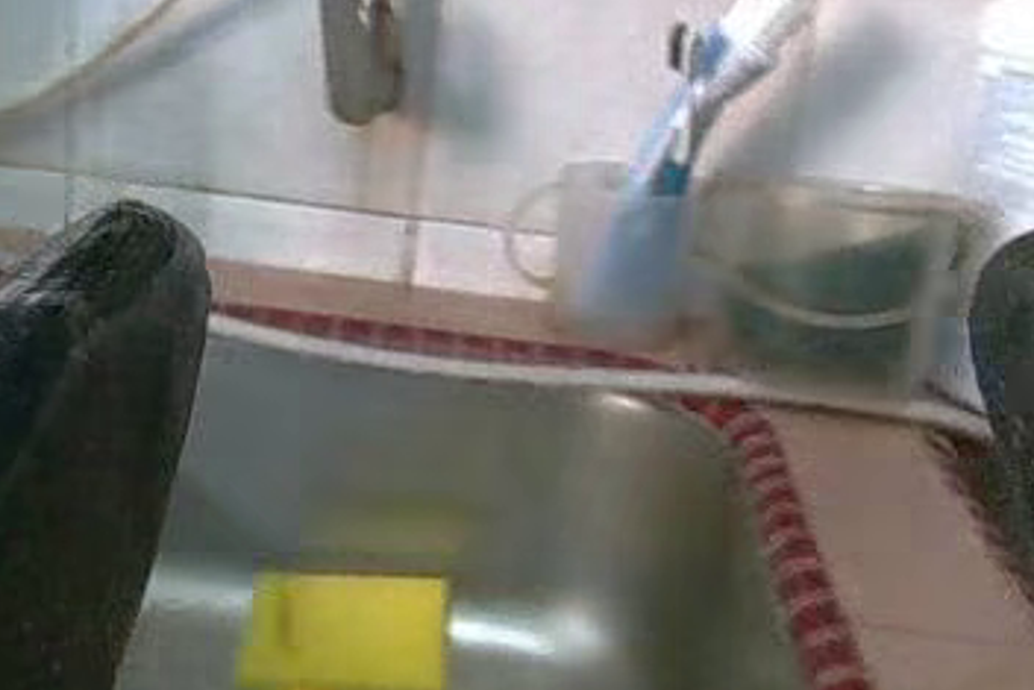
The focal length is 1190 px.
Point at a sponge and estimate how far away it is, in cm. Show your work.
Location: (359, 641)
Edge pixels: (243, 642), (445, 648)
Apparent size = √((445 - 243)² + (648 - 642)²) = 202 px
Real size ≈ 9.3 cm
Distance = focal length · real size / apparent size = 1190 · 9.3 / 202 = 54.8 cm
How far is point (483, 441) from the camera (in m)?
0.558
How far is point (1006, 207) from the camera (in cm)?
52.6
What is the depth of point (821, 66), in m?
0.597
